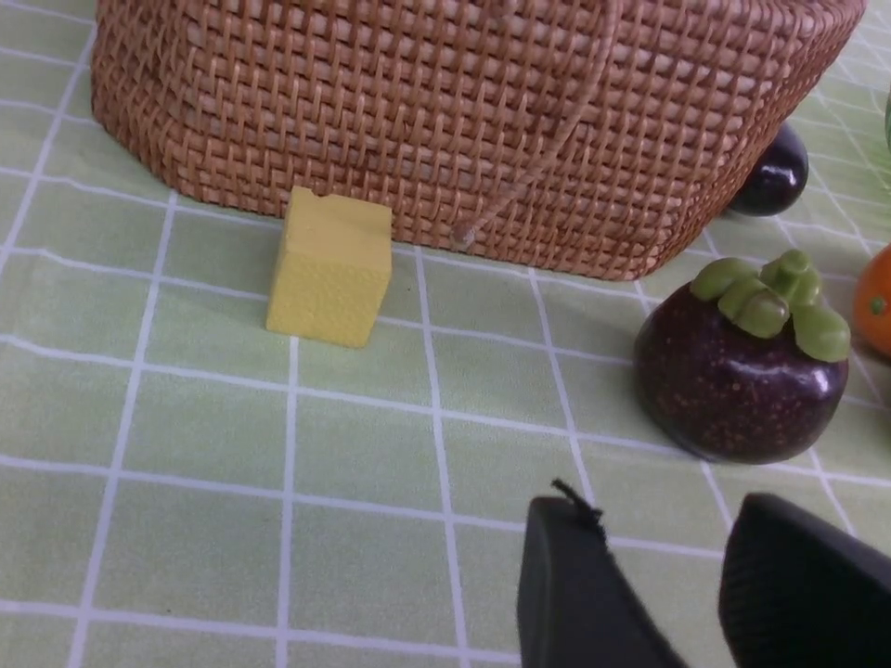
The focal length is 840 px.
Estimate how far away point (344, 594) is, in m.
0.230
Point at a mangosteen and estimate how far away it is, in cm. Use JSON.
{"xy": [742, 389], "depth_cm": 26.1}
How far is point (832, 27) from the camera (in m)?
0.275
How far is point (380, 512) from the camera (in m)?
0.252
